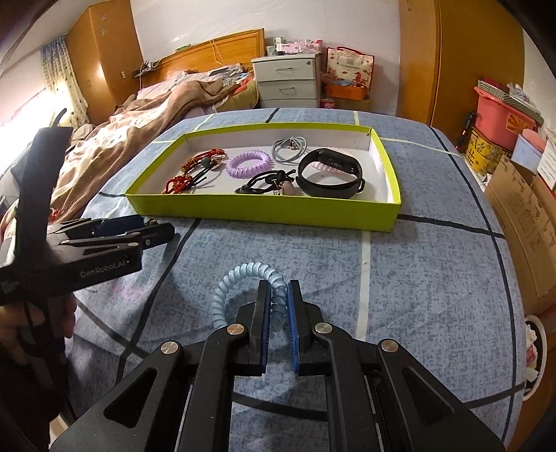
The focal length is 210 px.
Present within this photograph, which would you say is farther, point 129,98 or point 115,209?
point 129,98

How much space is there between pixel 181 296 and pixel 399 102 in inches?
71.65

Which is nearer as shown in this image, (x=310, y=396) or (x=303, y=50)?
(x=310, y=396)

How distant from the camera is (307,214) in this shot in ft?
0.548

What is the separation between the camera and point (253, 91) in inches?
45.08

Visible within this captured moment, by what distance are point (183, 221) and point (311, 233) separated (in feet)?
0.417

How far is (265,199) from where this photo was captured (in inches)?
6.40

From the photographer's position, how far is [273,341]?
122 millimetres

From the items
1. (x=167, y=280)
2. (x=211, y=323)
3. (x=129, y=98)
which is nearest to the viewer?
(x=211, y=323)

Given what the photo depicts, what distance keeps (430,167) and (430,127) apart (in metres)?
0.178

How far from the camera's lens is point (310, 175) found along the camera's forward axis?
222mm

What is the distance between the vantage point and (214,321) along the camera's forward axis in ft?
0.417

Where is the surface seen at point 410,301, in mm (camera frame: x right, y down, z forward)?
(94, 48, 123)

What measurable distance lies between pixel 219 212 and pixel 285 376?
142 mm

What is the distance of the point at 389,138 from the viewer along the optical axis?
0.883 ft

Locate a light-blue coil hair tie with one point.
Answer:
(240, 278)

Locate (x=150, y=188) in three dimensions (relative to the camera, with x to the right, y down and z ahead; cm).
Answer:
(-16.2, -5.8, 23.6)

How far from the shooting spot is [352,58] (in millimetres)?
1048
